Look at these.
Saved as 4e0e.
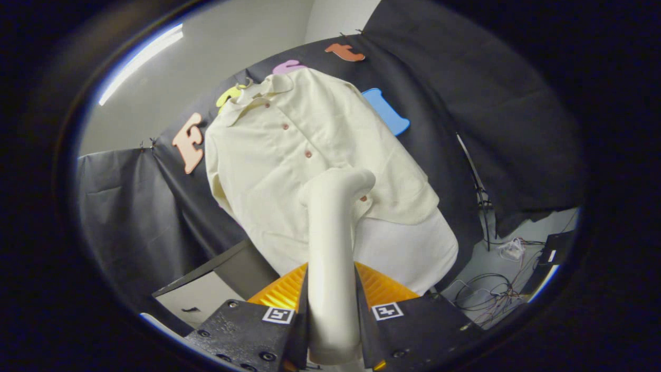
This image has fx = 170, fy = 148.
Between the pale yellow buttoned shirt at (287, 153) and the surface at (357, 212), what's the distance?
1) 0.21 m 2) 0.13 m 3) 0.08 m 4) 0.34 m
1)
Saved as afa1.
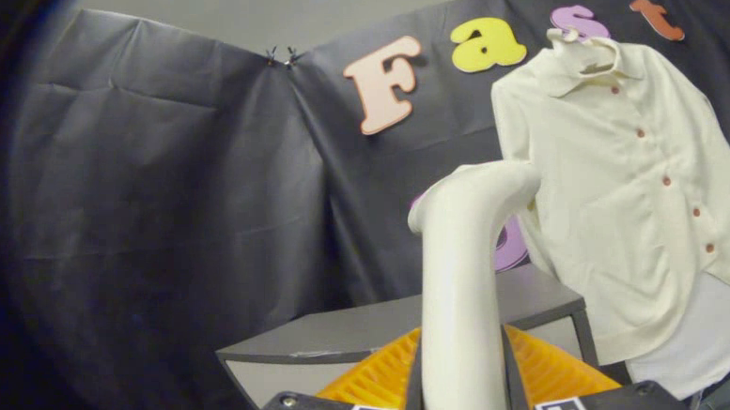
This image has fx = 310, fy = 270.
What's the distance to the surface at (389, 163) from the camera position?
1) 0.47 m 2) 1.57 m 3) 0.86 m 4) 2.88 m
3)
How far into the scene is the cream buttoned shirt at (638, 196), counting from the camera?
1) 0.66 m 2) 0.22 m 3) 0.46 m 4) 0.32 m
4)
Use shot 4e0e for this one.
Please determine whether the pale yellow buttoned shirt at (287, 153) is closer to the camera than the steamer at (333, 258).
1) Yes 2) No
2)
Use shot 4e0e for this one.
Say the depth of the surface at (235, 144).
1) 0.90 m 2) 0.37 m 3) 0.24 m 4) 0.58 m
2)
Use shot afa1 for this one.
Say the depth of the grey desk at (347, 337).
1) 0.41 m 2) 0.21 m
1)
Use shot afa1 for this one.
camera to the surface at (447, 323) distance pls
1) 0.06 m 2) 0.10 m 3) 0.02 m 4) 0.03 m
2)
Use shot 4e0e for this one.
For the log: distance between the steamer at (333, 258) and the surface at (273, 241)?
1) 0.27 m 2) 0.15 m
1)
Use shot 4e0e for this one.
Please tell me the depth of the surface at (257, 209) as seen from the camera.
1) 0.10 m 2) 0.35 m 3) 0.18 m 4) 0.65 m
2)
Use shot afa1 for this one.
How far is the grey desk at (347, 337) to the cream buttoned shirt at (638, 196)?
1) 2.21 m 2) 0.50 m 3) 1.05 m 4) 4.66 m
2)
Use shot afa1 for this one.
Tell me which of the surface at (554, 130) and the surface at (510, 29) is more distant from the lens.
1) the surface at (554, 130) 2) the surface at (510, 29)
2)
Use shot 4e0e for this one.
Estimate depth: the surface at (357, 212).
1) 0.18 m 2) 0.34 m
2)
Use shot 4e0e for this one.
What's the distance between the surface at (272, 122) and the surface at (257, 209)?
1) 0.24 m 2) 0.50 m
1)
